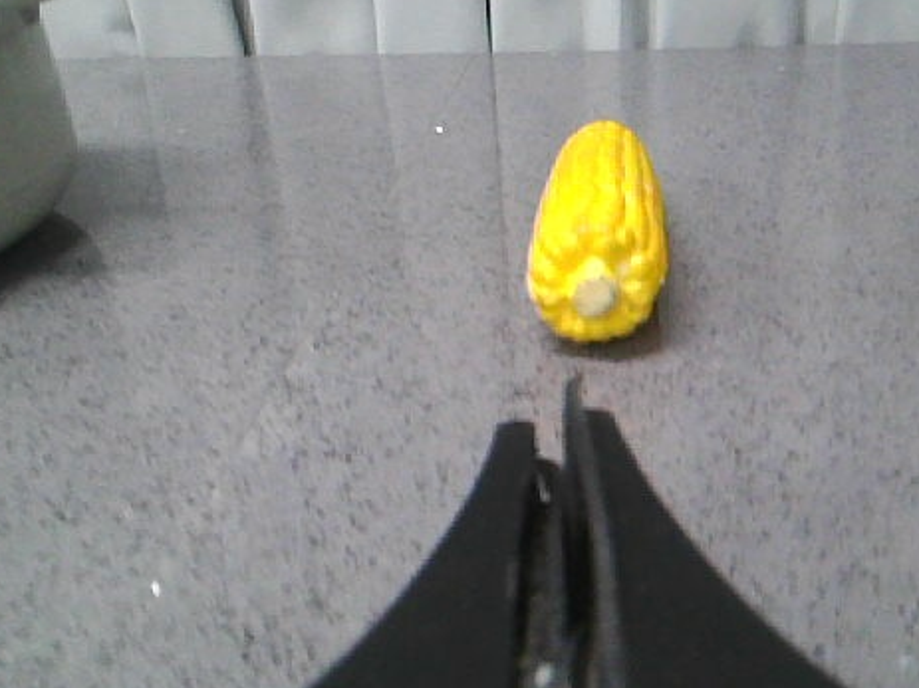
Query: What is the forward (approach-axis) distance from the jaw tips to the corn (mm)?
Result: About 204 millimeters.
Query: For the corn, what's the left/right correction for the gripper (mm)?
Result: 16 millimeters right.
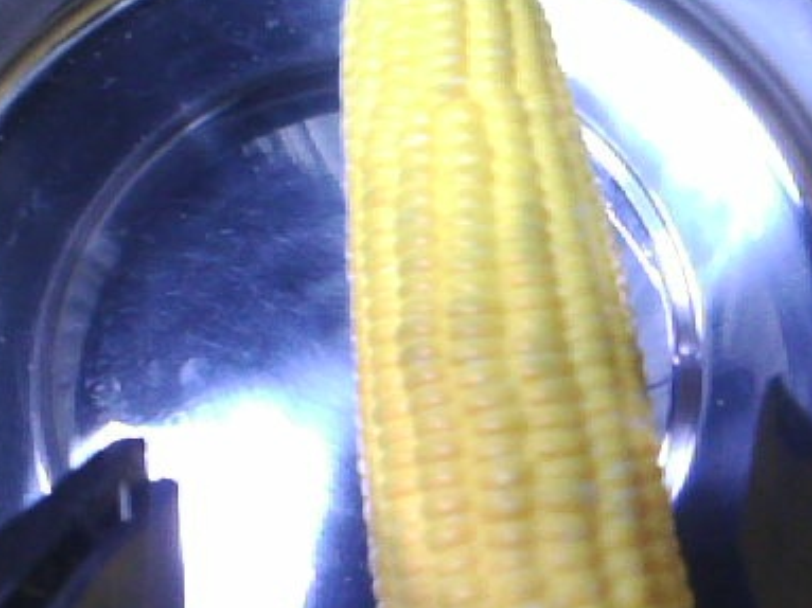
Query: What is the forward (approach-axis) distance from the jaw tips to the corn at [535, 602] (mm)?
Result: About 17 millimeters.
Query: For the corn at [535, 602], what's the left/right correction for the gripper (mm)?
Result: 10 millimeters right.
